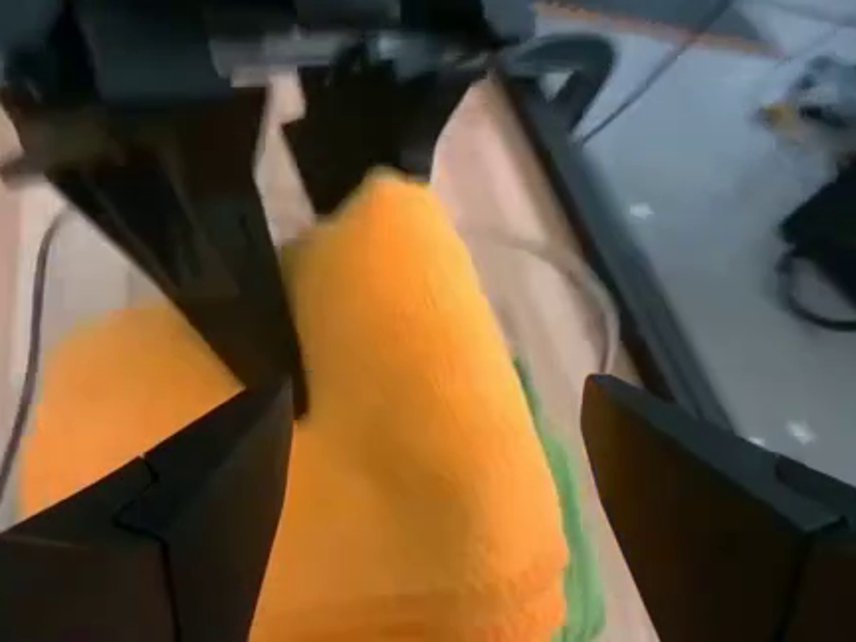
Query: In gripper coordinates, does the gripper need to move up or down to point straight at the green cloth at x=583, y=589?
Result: down
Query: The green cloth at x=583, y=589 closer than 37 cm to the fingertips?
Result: yes
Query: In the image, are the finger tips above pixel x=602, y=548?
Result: yes
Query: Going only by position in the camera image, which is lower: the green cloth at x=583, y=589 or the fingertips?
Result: the green cloth at x=583, y=589
